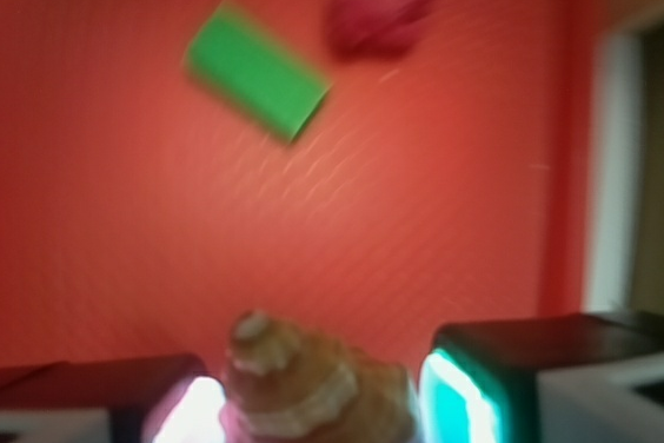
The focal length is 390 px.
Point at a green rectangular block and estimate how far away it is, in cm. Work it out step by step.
Pixel: (232, 55)
Edge pixels: (202, 30), (313, 112)
Apparent size = sqrt((313 - 202)^2 + (112 - 30)^2) = 138 px
Real size ≈ 6.0 cm
Depth = focal length * real size / apparent size = 390 * 6.0 / 138 = 17.0 cm
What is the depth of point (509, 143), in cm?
19.7
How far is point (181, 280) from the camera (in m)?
0.186
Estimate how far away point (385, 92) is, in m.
0.189
